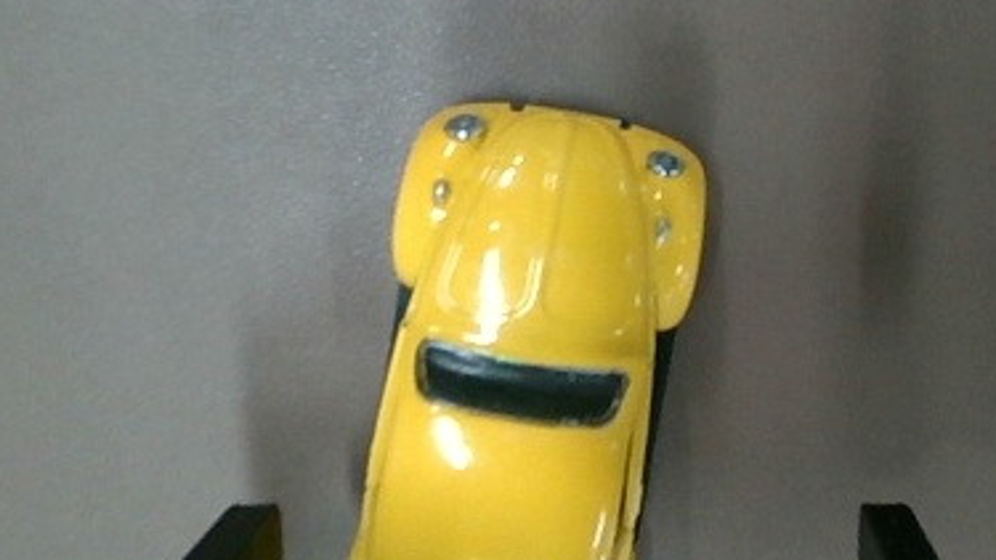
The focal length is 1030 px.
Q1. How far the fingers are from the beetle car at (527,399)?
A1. 0.034 metres

